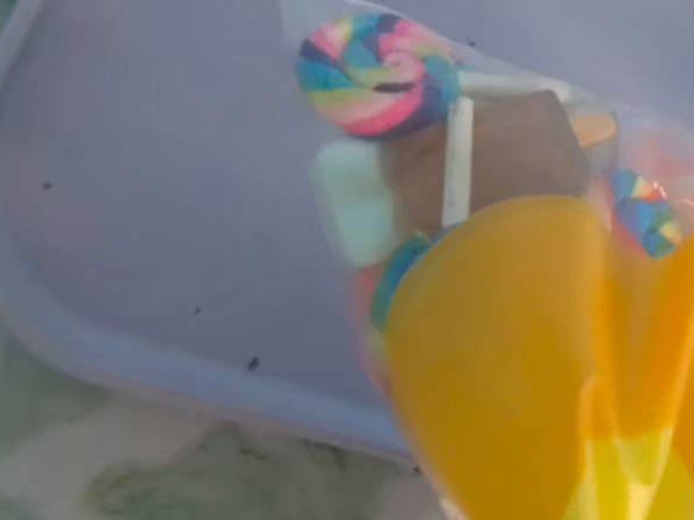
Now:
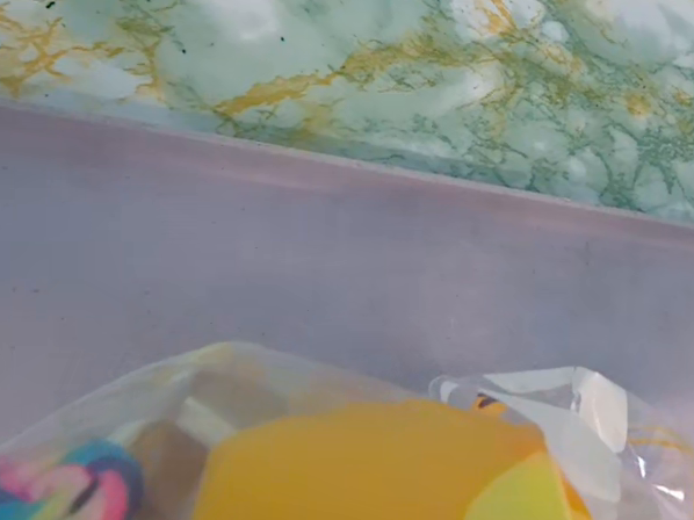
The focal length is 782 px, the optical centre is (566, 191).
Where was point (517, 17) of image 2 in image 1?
out of view
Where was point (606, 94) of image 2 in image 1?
out of view
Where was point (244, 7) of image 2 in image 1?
out of view
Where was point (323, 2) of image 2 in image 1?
out of view
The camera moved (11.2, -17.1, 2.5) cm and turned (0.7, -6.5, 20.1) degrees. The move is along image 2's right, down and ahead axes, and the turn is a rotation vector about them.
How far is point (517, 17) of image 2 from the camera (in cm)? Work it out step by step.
In image 1: out of view, so can't triangulate
Depth by eye ≈ 36.9 cm
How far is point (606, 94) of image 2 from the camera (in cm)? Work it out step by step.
In image 1: out of view, so can't triangulate
Depth by eye ≈ 39.0 cm
